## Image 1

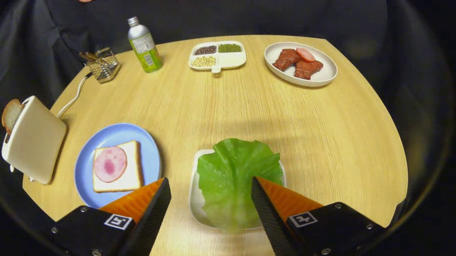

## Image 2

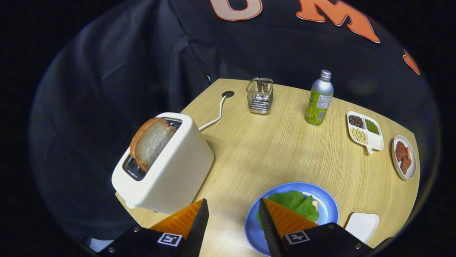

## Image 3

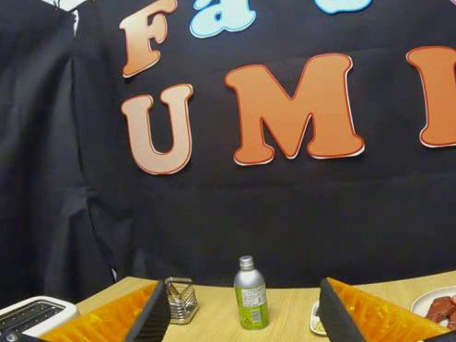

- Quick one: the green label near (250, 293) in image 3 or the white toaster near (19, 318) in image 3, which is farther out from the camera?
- the green label
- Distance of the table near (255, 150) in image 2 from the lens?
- roughly 37.4 cm
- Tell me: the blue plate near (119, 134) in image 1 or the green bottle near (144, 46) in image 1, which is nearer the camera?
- the blue plate
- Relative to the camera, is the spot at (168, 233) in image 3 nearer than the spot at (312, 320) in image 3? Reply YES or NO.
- NO
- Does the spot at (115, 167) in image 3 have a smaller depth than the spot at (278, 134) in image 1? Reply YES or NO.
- NO
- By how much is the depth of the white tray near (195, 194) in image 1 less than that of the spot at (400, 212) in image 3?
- 47.4 cm
